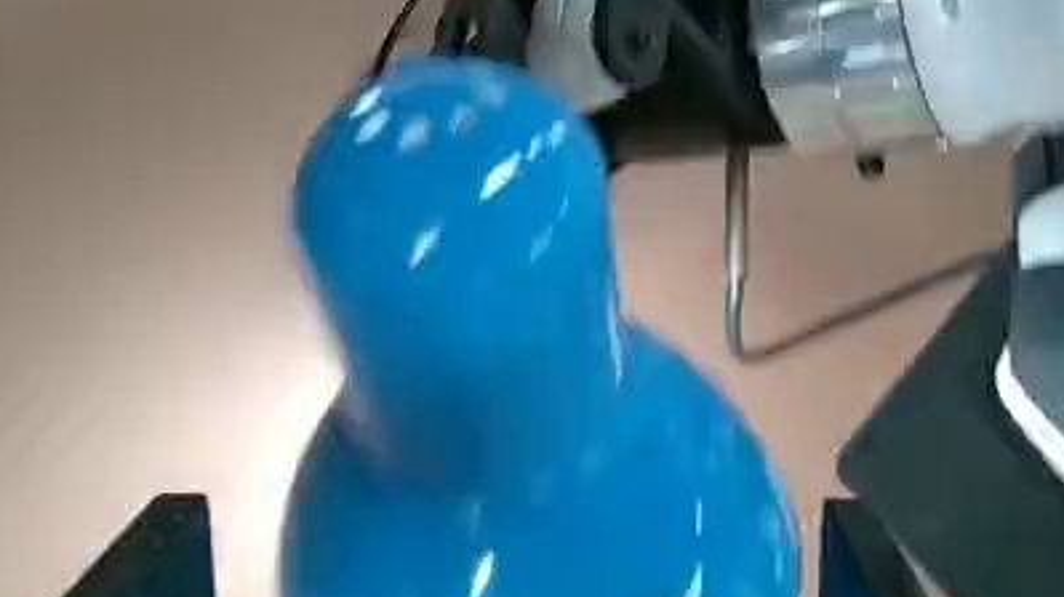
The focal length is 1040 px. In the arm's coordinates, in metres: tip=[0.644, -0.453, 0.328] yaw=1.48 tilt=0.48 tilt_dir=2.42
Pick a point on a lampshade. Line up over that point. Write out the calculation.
Lampshade: pixel (521, 459)
Going straight down, the gripper lands at: (522, 511)
Offset right in the image ~ -0.002 m
Offset up in the image ~ 0.008 m
Image right, in the arm's axes = (cos(yaw), sin(yaw)) = (cos(1.48), sin(1.48)) = (0.091, 0.996)
Image up, in the arm's axes = (-sin(yaw), cos(yaw)) = (-0.996, 0.091)
Move = offset right * image right + offset up * image up = -0.002 * (0.091, 0.996) + 0.008 * (-0.996, 0.091) = (-0.008, -0.001) m
Goal = tip + move = (0.644, -0.453) + (-0.008, -0.001) = (0.636, -0.454) m
Length of the move = sqrt((-0.008)**2 + (-0.001)**2) = 0.008 m
Lined up before moving (within 0.02 m)? 0.008 < 0.02, so yes
